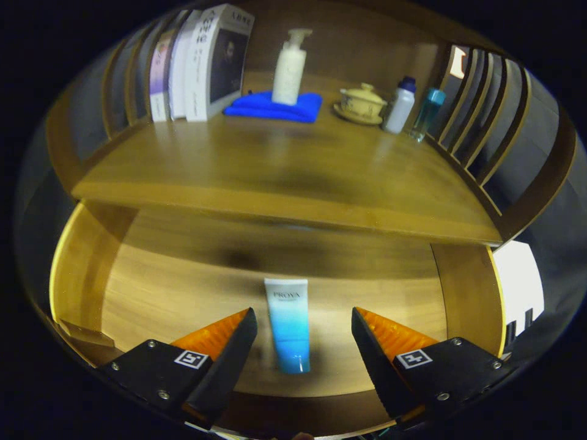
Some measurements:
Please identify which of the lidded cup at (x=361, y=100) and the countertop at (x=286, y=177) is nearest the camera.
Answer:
The countertop.
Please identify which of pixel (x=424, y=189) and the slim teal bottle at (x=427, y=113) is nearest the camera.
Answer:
Pixel (x=424, y=189).
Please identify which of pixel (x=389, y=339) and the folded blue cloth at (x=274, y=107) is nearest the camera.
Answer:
Pixel (x=389, y=339).
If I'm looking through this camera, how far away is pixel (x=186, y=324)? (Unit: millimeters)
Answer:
165 mm.
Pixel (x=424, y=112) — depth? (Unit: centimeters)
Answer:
25.8 cm.
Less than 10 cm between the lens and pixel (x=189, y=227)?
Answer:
Nope.
